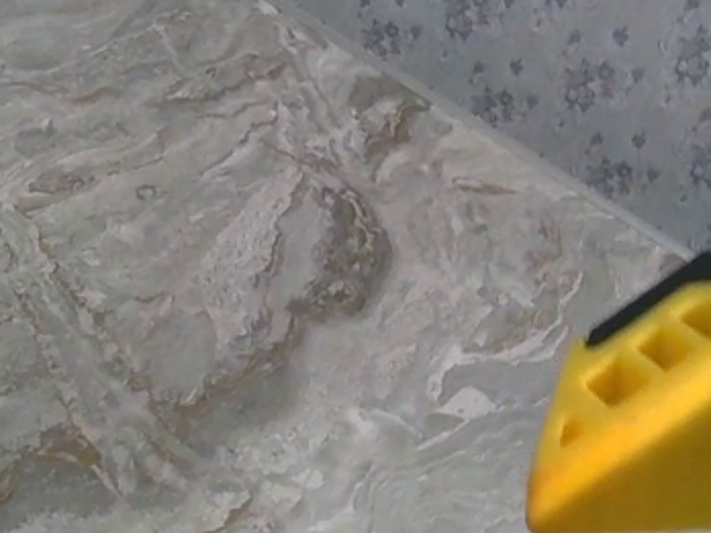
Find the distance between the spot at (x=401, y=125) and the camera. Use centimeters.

61.1 centimeters

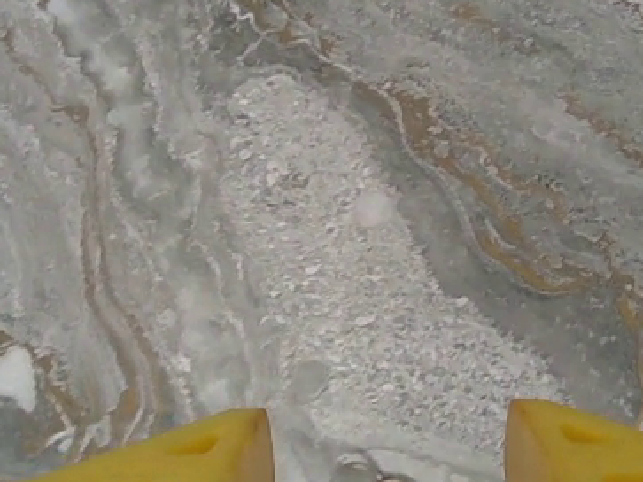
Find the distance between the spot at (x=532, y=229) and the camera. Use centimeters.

20.5 centimeters

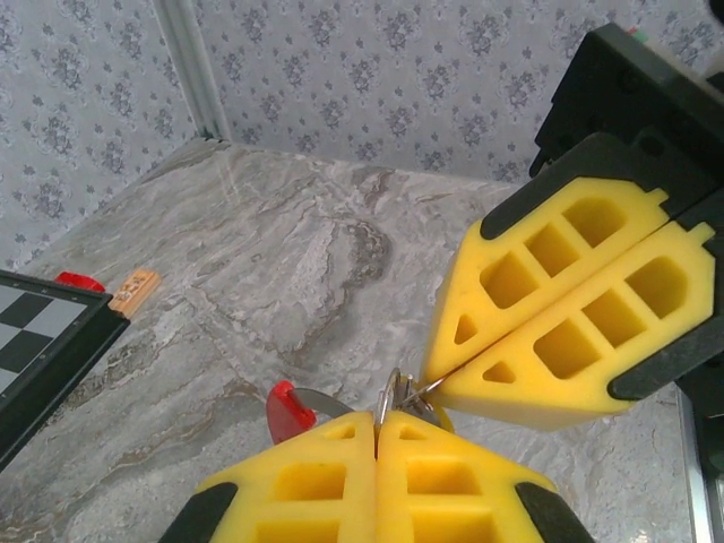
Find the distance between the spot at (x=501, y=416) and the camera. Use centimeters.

10.6 centimeters

